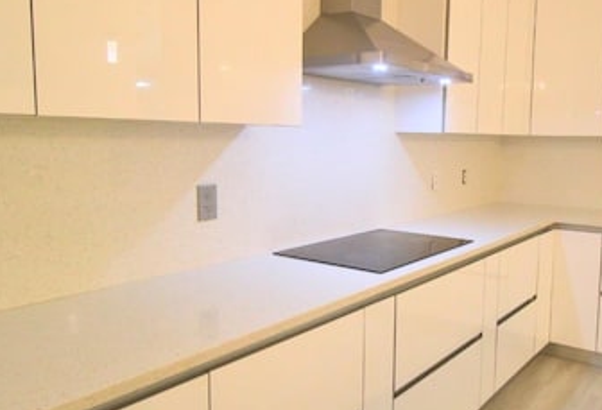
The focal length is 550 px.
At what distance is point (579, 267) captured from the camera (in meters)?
3.07

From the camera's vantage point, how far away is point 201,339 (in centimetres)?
126

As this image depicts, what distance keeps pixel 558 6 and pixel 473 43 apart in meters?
0.94

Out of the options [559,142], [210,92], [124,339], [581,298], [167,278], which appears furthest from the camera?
[559,142]

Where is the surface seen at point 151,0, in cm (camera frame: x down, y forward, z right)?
(-48, 136, -34)

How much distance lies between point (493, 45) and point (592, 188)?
1355mm

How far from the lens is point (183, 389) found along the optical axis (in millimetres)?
1194

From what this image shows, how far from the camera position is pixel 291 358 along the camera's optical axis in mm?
1422

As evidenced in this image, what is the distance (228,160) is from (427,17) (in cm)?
127

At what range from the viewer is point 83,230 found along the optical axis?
1.61 metres

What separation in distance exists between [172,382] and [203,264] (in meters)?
0.77

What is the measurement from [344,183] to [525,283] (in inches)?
45.4

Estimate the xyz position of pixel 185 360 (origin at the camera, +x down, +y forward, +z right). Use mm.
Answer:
(320, 1173, -231)

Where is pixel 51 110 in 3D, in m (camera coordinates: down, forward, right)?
(-0.20, 1.22, -0.51)

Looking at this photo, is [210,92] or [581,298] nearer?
[210,92]

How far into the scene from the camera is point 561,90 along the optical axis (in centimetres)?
329

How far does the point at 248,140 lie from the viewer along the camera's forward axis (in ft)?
6.72

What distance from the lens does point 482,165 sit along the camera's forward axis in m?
3.73

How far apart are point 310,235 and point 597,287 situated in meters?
1.82

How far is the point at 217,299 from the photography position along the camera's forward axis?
156 cm

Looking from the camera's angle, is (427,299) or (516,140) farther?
(516,140)

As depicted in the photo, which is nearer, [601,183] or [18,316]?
[18,316]

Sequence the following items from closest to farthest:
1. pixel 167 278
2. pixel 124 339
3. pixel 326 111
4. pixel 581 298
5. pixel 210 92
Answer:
pixel 124 339 < pixel 210 92 < pixel 167 278 < pixel 326 111 < pixel 581 298
